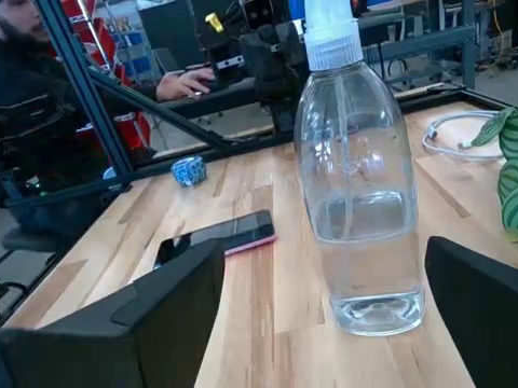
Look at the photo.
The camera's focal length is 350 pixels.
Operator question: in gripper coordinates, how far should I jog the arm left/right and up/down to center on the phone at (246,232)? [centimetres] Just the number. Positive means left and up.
7, -15
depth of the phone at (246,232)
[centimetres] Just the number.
45
